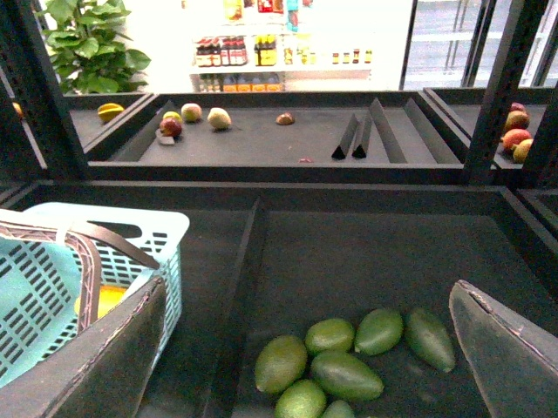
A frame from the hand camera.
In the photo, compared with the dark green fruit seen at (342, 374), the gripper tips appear higher.
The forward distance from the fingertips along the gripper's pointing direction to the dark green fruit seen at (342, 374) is 21.8 centimetres.
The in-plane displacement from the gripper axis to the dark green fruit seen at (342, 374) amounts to 7.6 centimetres to the right and 35.1 centimetres down.
